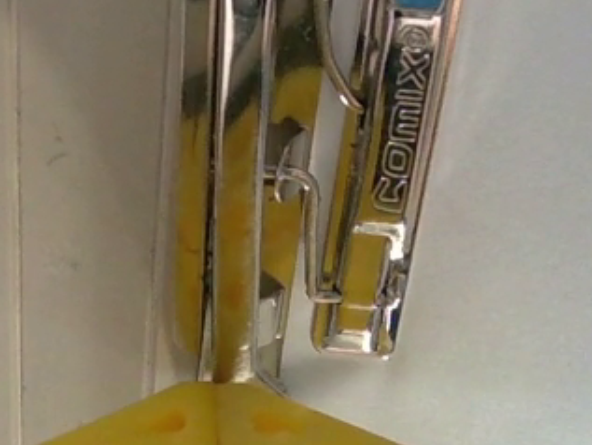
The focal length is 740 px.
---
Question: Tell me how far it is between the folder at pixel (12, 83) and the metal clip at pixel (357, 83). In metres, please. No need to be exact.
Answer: 0.04

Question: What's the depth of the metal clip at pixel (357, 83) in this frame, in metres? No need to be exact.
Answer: 0.09

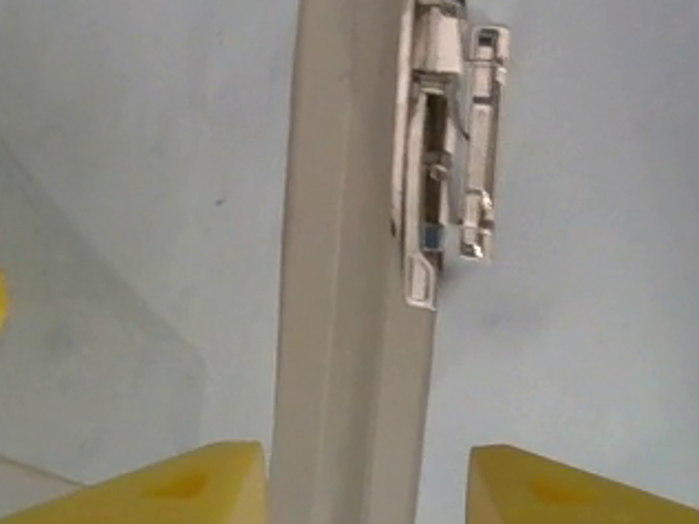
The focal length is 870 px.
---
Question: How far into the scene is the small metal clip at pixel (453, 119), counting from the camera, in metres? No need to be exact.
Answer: 0.26

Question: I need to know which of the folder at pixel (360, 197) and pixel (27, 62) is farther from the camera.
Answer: pixel (27, 62)

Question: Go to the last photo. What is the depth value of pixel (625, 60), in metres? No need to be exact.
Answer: 0.24

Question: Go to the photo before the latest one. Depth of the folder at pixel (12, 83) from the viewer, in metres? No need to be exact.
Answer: 0.09

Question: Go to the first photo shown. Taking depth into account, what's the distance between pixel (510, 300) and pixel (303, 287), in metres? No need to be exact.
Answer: 0.03

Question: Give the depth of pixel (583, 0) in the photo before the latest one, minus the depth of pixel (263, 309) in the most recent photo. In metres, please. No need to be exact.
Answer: -0.22

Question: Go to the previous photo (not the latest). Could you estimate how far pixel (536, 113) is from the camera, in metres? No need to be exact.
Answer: 0.09

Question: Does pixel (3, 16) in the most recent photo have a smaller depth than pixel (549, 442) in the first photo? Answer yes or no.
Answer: no

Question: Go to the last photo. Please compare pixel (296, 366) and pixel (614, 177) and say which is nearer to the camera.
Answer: pixel (614, 177)

